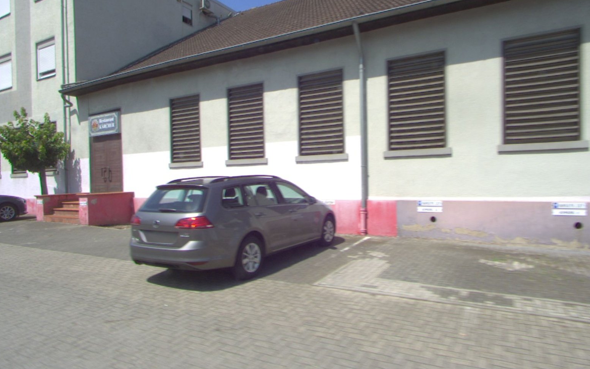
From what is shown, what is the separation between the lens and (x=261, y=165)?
10.6 meters

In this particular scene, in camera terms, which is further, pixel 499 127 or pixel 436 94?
pixel 436 94

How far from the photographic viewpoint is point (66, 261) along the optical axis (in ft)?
23.2

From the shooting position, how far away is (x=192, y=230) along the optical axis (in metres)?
4.88

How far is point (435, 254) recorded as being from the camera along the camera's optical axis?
6871 millimetres

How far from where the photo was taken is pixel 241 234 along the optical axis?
5.30 meters

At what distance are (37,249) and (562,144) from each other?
36.4 ft

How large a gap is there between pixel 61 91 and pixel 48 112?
50.0 inches

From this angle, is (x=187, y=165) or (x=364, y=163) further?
(x=187, y=165)

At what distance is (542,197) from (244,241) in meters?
5.89

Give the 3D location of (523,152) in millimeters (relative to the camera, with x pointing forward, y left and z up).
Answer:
(7385, -4575, 616)

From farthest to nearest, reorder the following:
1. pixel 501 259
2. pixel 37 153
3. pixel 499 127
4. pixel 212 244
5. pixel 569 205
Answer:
1. pixel 37 153
2. pixel 499 127
3. pixel 569 205
4. pixel 501 259
5. pixel 212 244

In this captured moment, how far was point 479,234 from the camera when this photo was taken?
25.4ft

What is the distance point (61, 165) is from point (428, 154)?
48.2 feet

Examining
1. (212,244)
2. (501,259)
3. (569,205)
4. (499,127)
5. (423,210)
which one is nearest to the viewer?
(212,244)

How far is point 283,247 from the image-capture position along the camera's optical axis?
20.5ft

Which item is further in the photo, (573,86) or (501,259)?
(573,86)

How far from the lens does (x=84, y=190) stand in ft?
49.2

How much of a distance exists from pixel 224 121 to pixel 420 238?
650 centimetres

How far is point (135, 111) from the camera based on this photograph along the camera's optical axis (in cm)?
1333

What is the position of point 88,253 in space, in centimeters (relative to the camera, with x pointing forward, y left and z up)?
(781, 424, -137)

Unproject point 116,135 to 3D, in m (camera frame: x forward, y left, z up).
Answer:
(13.93, 6.56, 1.74)

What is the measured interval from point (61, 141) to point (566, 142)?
16.1 metres
